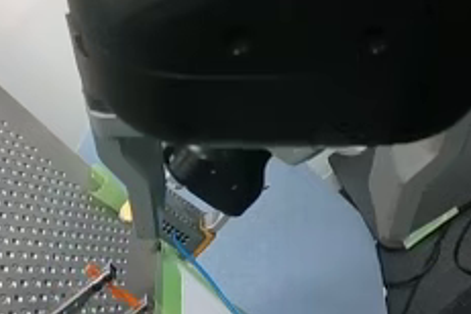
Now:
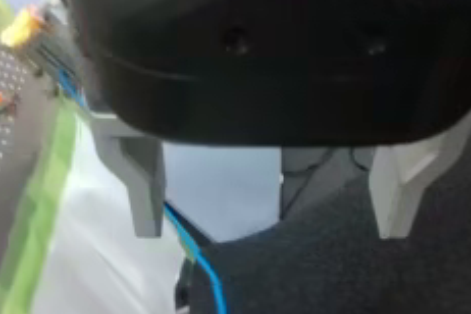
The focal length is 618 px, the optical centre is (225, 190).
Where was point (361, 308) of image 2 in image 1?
out of view
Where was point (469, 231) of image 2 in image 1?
out of view
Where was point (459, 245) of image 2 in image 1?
out of view
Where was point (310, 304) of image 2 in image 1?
out of view
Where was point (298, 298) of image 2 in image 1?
out of view
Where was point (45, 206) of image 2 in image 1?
out of view
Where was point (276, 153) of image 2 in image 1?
[375, 267]
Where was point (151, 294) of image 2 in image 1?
out of view
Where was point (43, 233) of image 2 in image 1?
out of view
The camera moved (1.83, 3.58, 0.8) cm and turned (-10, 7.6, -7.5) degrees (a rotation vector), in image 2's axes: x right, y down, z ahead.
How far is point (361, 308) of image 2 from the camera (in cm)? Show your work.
In image 1: out of view, so can't triangulate
Depth ≈ 74.5 cm
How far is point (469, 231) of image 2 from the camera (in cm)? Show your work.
In image 1: out of view, so can't triangulate
Depth ≈ 73.3 cm
